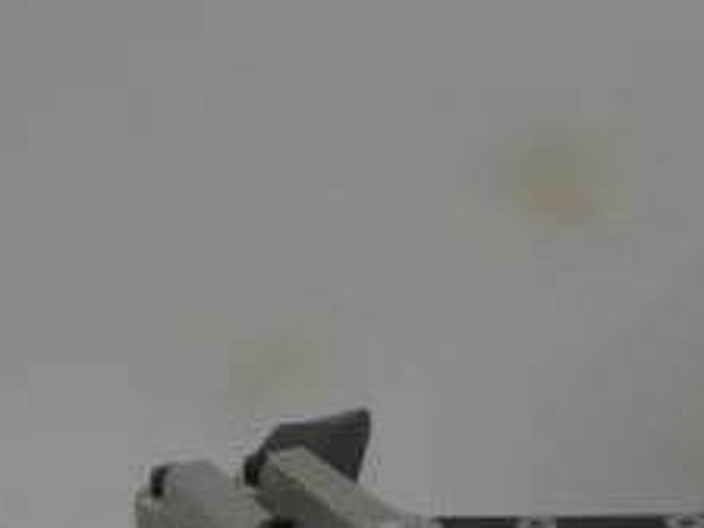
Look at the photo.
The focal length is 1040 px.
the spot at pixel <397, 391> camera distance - 73.4 centimetres
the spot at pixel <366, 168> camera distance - 71.1 centimetres
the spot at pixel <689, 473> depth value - 75.0 centimetres
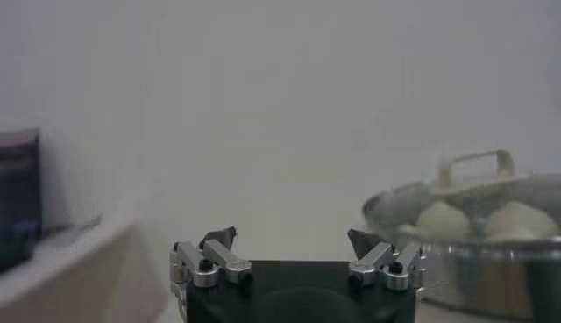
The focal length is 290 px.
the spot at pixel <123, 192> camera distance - 70.2 centimetres
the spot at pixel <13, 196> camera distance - 65.6 centimetres
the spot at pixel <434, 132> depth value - 68.2 centimetres
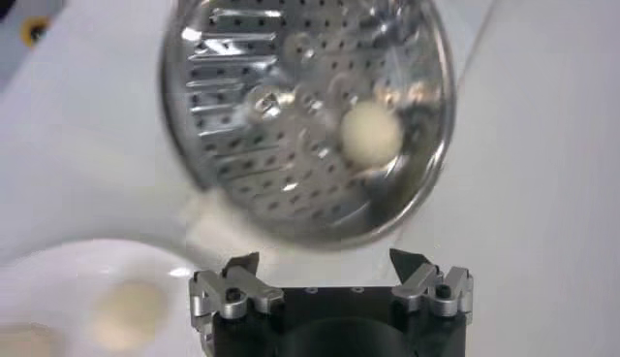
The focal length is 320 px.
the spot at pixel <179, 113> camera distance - 27.8 centimetres
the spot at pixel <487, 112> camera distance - 59.6 centimetres
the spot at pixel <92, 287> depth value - 37.4 centimetres
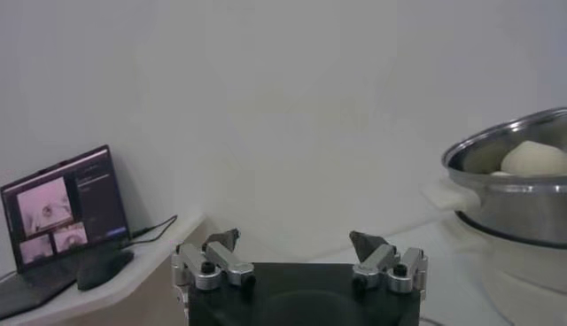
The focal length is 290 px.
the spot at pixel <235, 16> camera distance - 66.2 centimetres
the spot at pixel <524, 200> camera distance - 28.8 centimetres
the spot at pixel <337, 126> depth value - 68.2 centimetres
